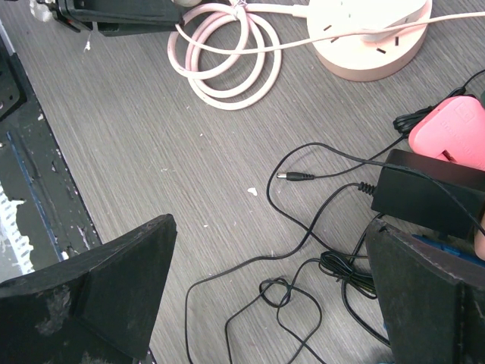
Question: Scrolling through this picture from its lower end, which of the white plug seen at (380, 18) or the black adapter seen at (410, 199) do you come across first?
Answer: The black adapter

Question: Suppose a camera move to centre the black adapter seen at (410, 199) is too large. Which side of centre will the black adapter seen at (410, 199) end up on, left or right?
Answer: Left

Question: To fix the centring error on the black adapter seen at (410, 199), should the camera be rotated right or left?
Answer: Right

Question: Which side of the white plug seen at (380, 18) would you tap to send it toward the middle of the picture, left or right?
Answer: Right

